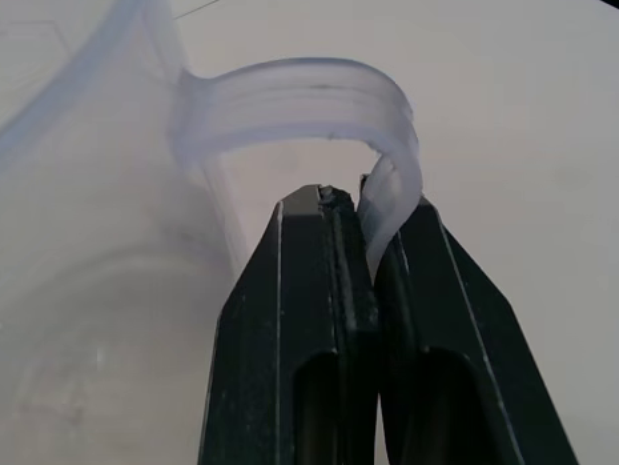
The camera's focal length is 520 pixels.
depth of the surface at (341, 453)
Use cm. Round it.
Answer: Estimated at 7 centimeters.
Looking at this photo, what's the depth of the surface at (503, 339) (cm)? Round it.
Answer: 6 centimeters from the camera.
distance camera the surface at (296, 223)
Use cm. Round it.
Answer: I'd say 7 centimeters.
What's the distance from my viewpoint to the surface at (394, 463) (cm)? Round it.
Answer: 7 centimeters, roughly.
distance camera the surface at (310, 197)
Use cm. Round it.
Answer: Somewhere near 8 centimeters.
